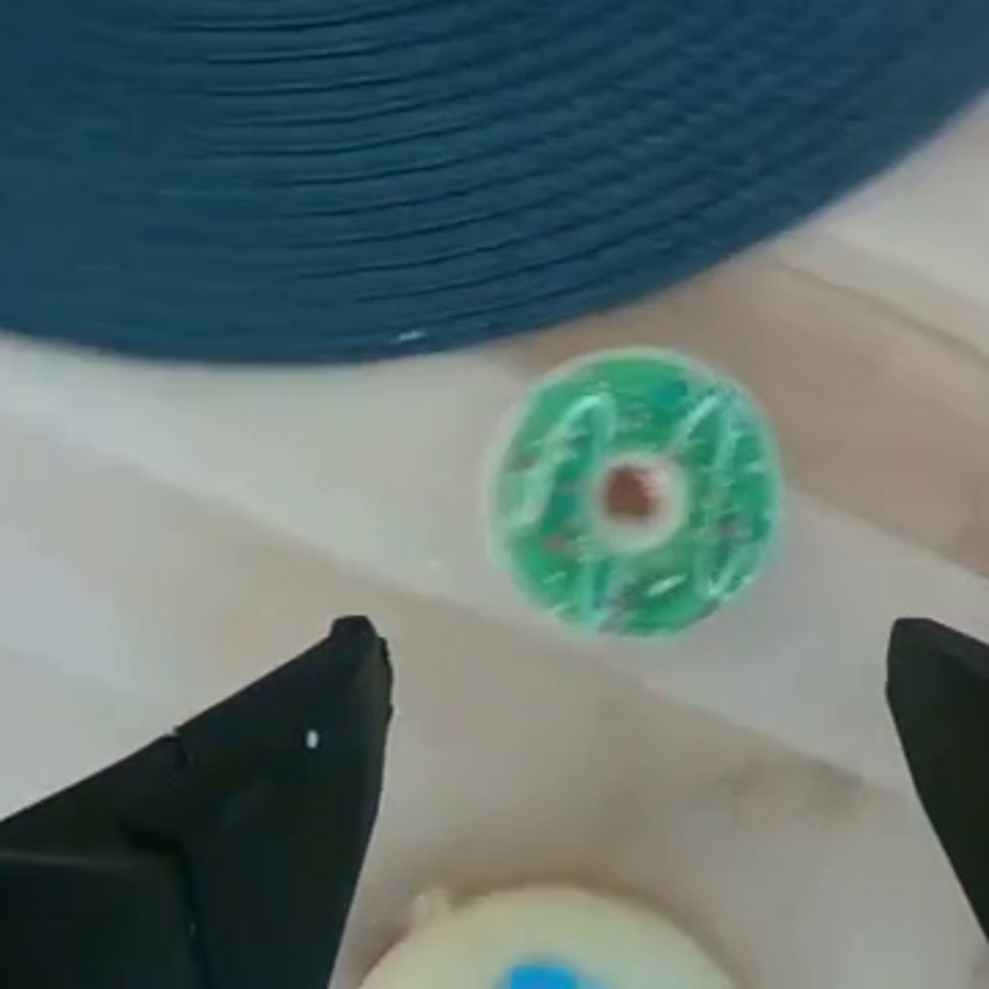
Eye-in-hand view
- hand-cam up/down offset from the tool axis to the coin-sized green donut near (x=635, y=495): Up: 0.9 centimeters.
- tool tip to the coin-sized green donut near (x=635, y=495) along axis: 3.0 centimeters.
